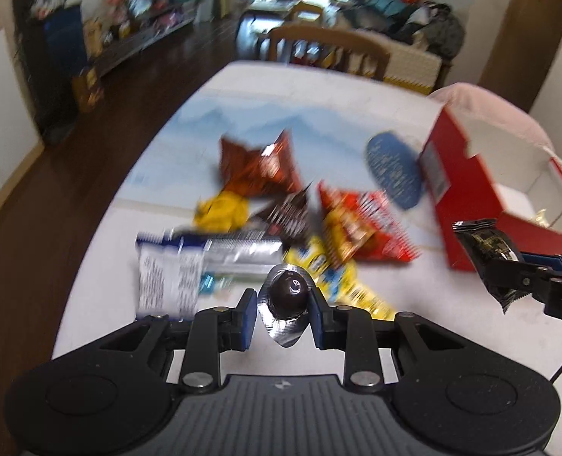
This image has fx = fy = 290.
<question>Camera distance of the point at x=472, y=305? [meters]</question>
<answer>~0.263 m</answer>
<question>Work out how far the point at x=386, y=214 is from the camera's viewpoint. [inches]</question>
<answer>~11.7 in</answer>
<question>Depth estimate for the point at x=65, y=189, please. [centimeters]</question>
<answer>~124.5 cm</answer>
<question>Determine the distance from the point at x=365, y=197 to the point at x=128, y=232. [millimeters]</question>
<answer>~259 mm</answer>
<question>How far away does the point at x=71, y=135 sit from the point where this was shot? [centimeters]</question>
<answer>~153.3 cm</answer>
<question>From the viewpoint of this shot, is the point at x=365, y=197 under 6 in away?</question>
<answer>Nope</answer>
